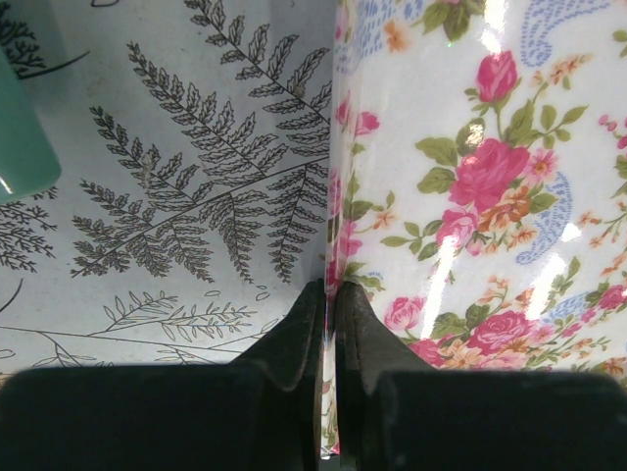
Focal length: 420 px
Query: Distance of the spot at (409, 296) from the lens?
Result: About 15.7 cm.
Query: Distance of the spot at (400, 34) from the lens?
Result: About 10.1 cm.
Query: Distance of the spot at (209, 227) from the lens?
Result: About 12.8 cm.
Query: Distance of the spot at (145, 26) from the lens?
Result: About 9.4 cm.
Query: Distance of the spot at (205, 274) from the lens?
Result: About 13.9 cm.
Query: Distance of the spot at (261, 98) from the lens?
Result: About 10.8 cm.
